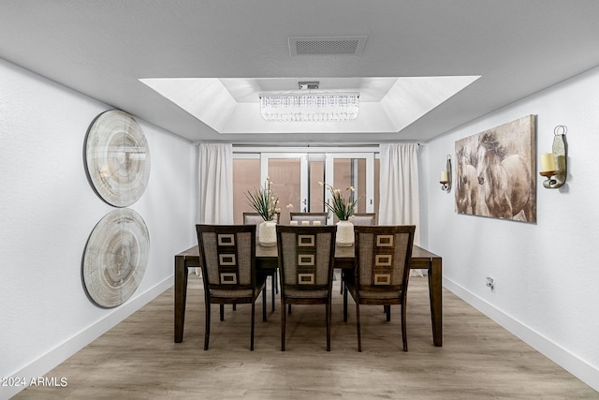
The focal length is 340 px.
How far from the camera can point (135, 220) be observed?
11.9 ft

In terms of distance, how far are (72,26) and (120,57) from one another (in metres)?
0.39

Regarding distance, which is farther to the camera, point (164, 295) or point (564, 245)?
point (164, 295)

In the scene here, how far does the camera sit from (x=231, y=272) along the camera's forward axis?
2.78 metres

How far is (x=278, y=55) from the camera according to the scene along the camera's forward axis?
2072 millimetres

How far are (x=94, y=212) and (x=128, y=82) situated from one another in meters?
1.20

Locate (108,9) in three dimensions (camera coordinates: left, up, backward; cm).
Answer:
(88, 87, -155)

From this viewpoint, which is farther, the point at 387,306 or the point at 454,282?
the point at 454,282

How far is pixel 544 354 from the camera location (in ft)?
8.83

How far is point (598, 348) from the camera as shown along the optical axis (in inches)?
87.7

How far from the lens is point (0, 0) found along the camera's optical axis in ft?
4.78

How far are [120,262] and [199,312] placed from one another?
0.97 m

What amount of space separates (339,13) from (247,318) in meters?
2.94

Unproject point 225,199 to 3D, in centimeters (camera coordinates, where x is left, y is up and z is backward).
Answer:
(118, 1, -532)

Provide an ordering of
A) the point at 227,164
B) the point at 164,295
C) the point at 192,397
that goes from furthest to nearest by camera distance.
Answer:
the point at 227,164 > the point at 164,295 > the point at 192,397

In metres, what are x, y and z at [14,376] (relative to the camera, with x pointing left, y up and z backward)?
(1.83, -1.13, -2.15)

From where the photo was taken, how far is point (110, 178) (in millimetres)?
3152

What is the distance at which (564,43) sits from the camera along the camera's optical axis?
6.19 feet

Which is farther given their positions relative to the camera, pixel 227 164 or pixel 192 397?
pixel 227 164

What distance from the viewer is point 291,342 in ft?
9.62

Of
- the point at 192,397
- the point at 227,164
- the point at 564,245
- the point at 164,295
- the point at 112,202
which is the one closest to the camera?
the point at 192,397

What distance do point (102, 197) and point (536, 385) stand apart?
3.69m

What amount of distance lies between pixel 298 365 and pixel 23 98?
8.75ft
